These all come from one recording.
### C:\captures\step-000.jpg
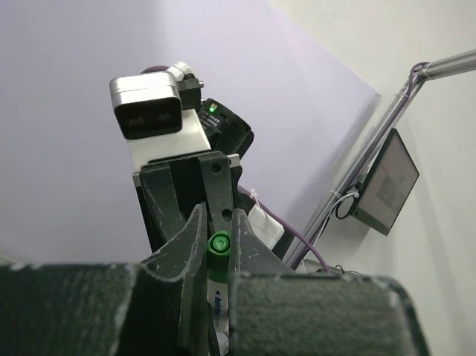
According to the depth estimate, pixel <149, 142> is 204 millimetres from the camera.
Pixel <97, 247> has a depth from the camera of 747 millimetres.
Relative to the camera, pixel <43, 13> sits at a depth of 627 millimetres.
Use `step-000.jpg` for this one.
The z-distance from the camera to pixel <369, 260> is 928 millimetres.
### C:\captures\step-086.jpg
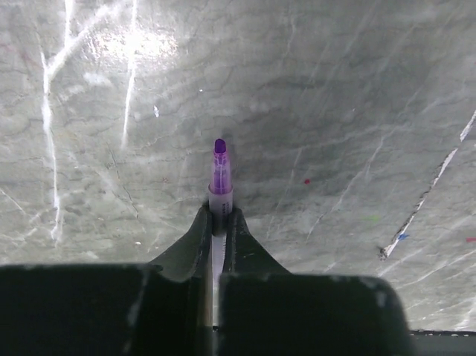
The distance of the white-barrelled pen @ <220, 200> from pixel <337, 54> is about 75 millimetres.
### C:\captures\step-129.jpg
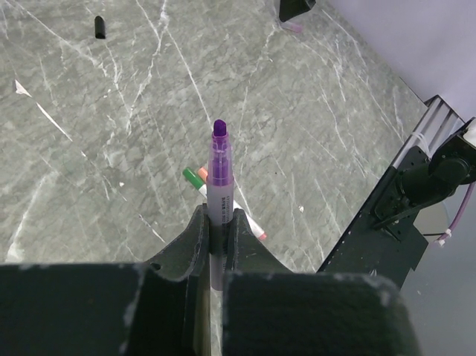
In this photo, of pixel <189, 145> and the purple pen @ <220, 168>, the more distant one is pixel <189, 145>.
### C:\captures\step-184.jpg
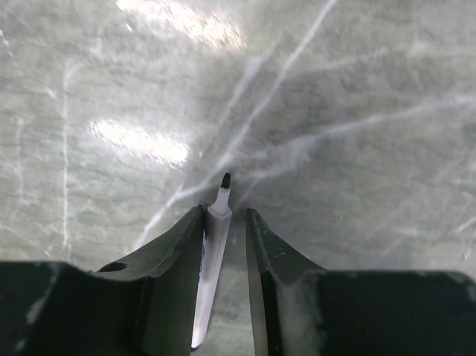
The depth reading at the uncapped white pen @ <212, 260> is 161 millimetres.
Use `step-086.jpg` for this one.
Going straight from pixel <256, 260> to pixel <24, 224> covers 146 millimetres.
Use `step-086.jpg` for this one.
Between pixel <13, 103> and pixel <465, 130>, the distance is 179 millimetres.
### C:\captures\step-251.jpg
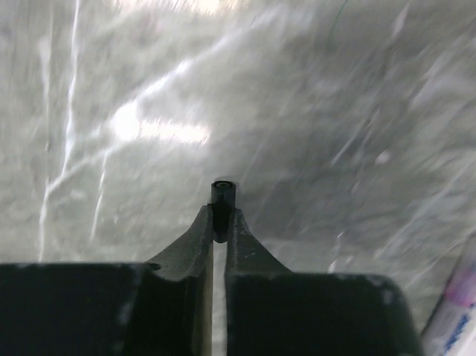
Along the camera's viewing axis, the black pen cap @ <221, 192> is 143 millimetres out.
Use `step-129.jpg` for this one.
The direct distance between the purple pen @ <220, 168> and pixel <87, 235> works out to 261 millimetres.
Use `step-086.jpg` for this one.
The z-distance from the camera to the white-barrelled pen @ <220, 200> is 132 millimetres.
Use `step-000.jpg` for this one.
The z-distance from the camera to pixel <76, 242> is 738 millimetres.
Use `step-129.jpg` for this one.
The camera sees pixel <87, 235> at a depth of 311 millimetres.
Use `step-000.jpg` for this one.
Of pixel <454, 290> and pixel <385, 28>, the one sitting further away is pixel <454, 290>.
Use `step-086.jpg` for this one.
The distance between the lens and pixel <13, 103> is 111 millimetres.
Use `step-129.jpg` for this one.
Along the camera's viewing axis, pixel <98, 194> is 329 millimetres out.
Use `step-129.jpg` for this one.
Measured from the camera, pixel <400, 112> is 585 millimetres away.
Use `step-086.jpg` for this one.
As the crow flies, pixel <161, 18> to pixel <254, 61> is 33 millimetres.
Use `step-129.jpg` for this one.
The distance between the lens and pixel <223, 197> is 117 millimetres.
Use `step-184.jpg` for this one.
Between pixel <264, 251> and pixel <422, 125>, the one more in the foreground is pixel <264, 251>.
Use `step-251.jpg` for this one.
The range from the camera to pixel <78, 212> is 164 millimetres.
